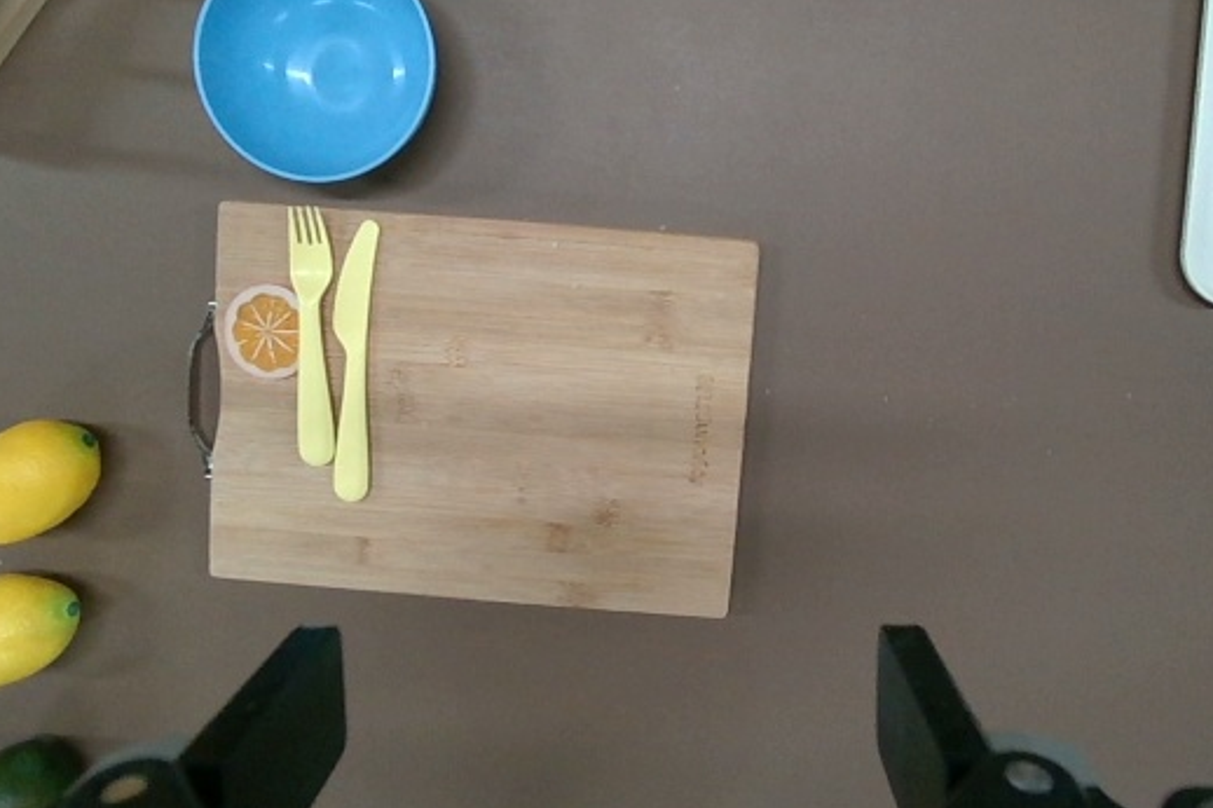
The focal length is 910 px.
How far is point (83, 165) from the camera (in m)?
0.559
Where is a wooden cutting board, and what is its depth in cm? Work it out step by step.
Position in the image: (560, 368)
Edges: (222, 388), (742, 430)
Size in pixels = √((742 - 222)² + (430 - 388)²) = 522 px
Physical size ≈ 32.3 cm
Distance from the camera = focal length × physical size / size in pixels = 910 × 32.3 / 522 = 56.3 cm
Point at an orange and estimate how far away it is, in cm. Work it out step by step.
Position in the image: (265, 310)
Edges: (261, 286), (261, 375)
Size in pixels = 375 - 286 = 89 px
Physical size ≈ 5.5 cm
Distance from the camera = focal length × physical size / size in pixels = 910 × 5.5 / 89 = 56.2 cm
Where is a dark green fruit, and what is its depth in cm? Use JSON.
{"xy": [19, 783], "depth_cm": 54.8}
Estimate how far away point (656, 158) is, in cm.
55.7
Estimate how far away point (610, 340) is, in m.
0.554
